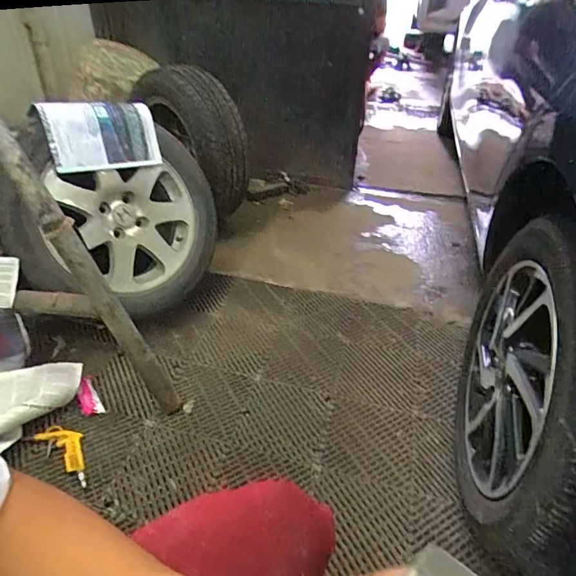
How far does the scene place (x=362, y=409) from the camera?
41.07 inches

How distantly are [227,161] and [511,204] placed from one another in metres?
1.03

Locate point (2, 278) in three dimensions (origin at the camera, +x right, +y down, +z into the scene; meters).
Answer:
(-0.634, -0.022, 0.945)

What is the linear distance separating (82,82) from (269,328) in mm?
1204

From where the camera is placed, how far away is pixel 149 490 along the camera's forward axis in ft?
2.88

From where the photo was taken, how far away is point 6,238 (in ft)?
3.12

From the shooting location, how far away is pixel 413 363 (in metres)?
1.18

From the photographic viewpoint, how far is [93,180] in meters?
1.05

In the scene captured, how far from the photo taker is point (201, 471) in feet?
2.99

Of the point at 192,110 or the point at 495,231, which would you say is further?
the point at 192,110

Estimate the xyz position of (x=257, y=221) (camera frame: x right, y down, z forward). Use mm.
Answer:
(-139, -301, 1938)

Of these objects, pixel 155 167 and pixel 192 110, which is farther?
pixel 192 110

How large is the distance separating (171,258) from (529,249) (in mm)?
875

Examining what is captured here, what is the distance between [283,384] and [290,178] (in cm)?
116.6

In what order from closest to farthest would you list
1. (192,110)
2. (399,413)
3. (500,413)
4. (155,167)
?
(500,413), (399,413), (155,167), (192,110)

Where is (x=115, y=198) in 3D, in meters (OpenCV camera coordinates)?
(-0.445, -0.232, 1.098)

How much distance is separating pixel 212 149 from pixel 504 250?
1.08 meters

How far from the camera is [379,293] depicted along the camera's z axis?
144.9 cm

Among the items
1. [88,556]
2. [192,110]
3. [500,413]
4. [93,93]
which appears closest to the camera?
[88,556]

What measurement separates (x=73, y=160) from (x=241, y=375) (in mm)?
667

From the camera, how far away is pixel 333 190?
2.07m

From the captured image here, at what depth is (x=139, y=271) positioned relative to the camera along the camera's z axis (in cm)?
114.2

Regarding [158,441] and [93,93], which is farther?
[93,93]
